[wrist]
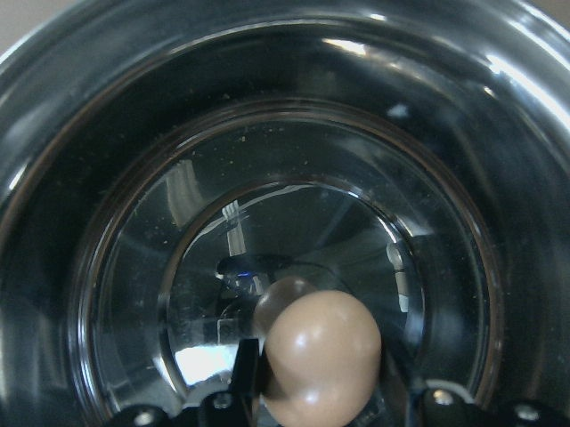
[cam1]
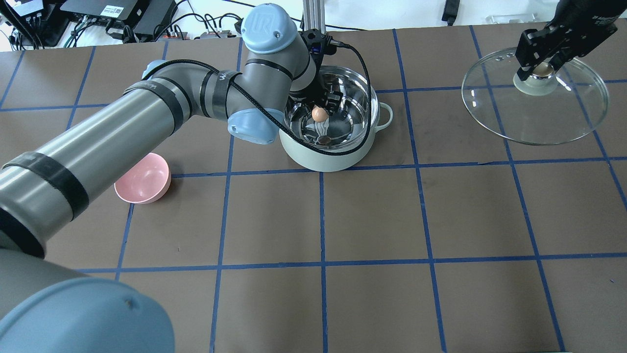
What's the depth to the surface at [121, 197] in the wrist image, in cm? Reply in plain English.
About 17.3 centimeters.

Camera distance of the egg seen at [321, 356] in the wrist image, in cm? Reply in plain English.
It's roughly 14.0 centimeters from the lens.

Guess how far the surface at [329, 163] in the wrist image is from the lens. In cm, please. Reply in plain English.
20.4 centimeters from the camera.

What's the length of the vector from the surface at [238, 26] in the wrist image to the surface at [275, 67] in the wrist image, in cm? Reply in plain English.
Roughly 2.6 centimeters in a straight line.

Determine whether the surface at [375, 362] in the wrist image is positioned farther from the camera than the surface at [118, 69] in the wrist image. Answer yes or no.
yes

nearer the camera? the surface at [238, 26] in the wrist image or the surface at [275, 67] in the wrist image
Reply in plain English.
That would be the surface at [238, 26] in the wrist image.

